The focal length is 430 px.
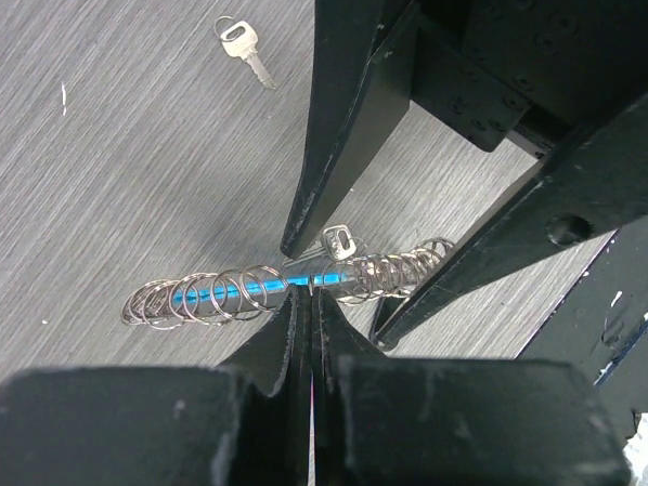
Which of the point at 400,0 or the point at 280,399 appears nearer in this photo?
the point at 280,399

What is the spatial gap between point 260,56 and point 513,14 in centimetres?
24.1

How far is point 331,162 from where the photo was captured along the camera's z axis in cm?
13.1

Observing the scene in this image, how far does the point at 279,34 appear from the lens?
11.75 inches

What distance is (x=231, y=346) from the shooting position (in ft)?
1.00

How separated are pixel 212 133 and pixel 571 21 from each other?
25.4 cm

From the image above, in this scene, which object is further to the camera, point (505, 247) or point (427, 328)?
point (427, 328)

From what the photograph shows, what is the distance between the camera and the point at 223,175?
0.30 meters

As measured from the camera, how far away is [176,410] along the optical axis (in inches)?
1.24

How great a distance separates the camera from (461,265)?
12.2 cm

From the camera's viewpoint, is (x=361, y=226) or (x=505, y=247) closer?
(x=505, y=247)

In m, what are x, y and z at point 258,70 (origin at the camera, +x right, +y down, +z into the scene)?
(-0.046, -0.122, 0.298)

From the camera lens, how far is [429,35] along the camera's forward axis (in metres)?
0.12

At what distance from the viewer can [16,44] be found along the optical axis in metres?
0.29

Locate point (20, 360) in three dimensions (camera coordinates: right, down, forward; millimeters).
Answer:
(-217, 84, 299)

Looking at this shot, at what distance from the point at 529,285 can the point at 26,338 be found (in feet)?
1.19

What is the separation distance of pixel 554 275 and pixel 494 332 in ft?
0.20

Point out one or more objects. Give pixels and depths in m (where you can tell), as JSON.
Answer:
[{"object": "plain silver key", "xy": [243, 43], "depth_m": 0.297}, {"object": "keyring", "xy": [222, 294]}, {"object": "small silver key", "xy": [338, 241], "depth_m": 0.298}]
